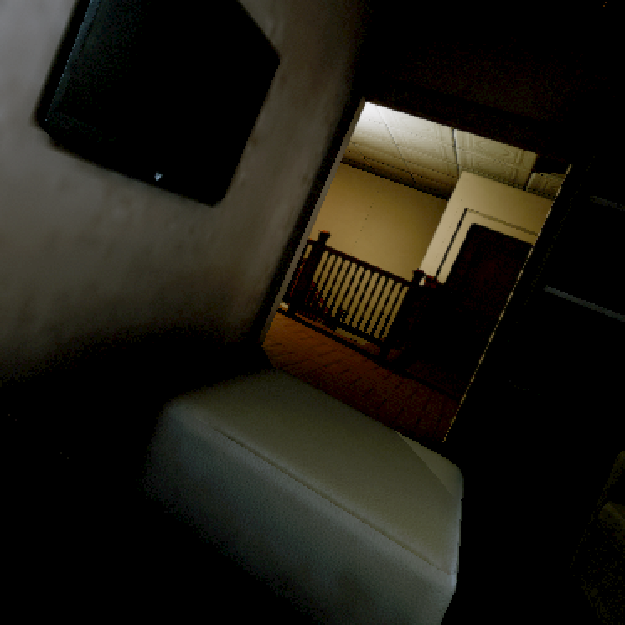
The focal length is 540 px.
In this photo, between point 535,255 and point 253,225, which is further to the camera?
point 535,255

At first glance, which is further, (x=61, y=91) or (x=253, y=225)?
(x=253, y=225)

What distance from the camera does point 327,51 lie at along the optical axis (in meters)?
3.25

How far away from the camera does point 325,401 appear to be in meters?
2.28

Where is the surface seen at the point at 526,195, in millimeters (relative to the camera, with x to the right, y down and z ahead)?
(3162, -1772, 8108)

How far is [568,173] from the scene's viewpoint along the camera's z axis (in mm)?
3594

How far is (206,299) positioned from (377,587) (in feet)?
6.96

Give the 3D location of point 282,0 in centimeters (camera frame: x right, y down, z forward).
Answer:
(-15, -157, 253)

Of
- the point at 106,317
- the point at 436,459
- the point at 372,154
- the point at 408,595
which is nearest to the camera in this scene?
the point at 408,595

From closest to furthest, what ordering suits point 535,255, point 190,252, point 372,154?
point 190,252 → point 535,255 → point 372,154

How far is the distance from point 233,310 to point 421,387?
8.54 ft

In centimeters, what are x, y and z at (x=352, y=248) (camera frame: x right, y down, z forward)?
(92, -152, 1246)

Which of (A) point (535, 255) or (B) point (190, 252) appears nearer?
(B) point (190, 252)

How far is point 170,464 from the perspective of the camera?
63.9 inches

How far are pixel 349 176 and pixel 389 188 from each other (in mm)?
987

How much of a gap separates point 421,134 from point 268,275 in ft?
13.9

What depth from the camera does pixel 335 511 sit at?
1.50 m

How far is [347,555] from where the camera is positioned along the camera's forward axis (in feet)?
4.85

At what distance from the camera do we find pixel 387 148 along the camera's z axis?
8.88 meters

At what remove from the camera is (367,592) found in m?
1.46

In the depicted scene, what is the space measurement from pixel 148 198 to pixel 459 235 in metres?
6.83

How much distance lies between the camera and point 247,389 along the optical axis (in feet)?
6.51

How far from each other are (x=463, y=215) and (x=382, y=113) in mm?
2344
